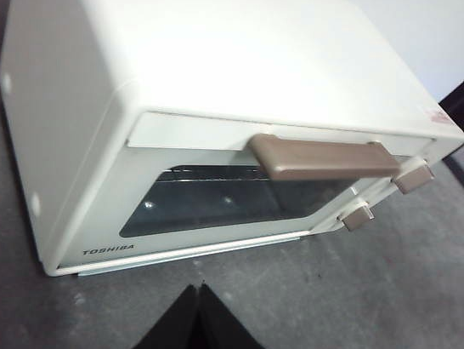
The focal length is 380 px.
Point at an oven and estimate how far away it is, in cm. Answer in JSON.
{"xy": [200, 73], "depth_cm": 19.3}
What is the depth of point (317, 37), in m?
0.32
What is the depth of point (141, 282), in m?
0.35
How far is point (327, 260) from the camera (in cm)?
49.8
